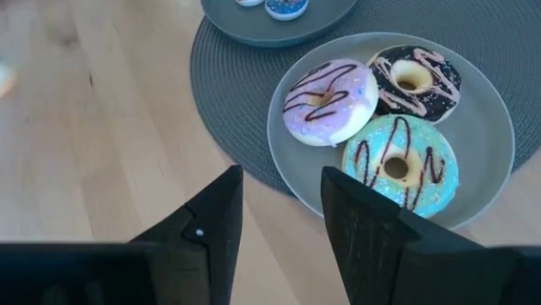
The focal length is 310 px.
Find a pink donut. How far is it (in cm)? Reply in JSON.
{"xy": [328, 100], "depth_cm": 25.5}
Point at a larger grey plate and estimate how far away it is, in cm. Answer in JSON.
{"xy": [486, 133], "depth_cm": 25.4}
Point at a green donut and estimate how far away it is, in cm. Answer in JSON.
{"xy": [398, 164], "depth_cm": 24.6}
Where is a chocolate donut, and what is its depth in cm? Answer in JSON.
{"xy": [417, 82], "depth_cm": 27.2}
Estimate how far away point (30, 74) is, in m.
0.414
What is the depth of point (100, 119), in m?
0.355
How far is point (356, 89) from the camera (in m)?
0.240
